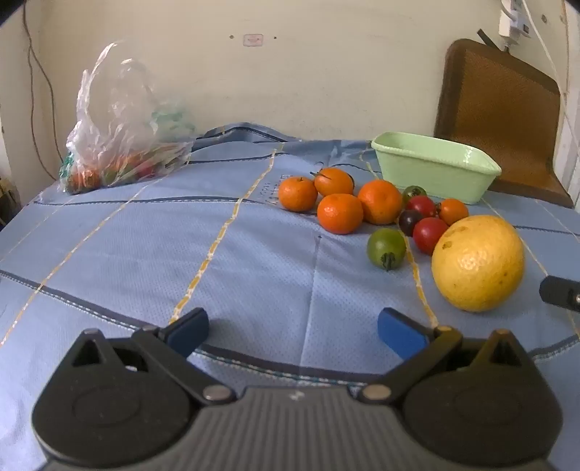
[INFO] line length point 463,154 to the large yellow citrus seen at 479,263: 34.0 cm
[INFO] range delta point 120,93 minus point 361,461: 25.4 cm
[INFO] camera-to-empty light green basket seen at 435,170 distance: 27.3 cm
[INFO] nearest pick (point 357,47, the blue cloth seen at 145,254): the blue cloth seen at 145,254
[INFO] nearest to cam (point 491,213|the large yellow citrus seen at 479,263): the large yellow citrus seen at 479,263
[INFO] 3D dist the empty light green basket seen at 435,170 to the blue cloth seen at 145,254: 30.9 cm
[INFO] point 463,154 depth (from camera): 36.3 cm
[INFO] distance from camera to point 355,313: 15.3 cm
